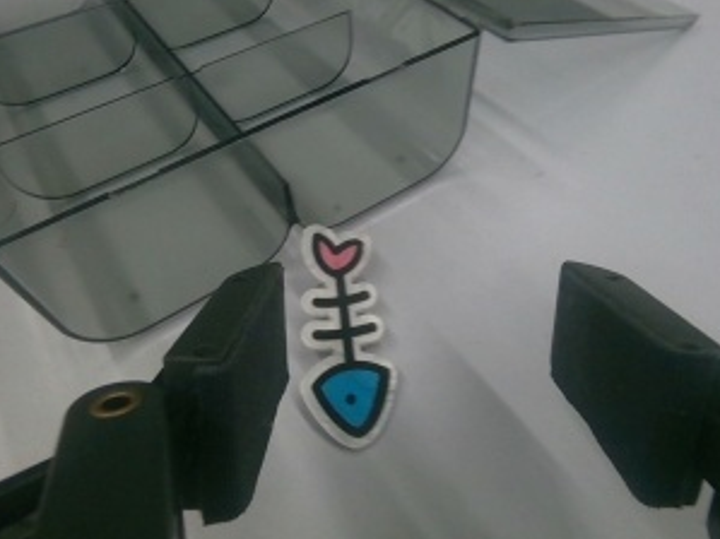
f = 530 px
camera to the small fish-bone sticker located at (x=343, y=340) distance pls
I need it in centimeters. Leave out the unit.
12.8
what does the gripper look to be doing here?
It looks to be lining up to pick up the fishbone piece next to the clear divided box.
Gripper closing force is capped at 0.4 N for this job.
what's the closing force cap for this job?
0.4 N
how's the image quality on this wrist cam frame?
Dim, a bit soft and grainy.
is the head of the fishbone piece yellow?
No, it's blue.
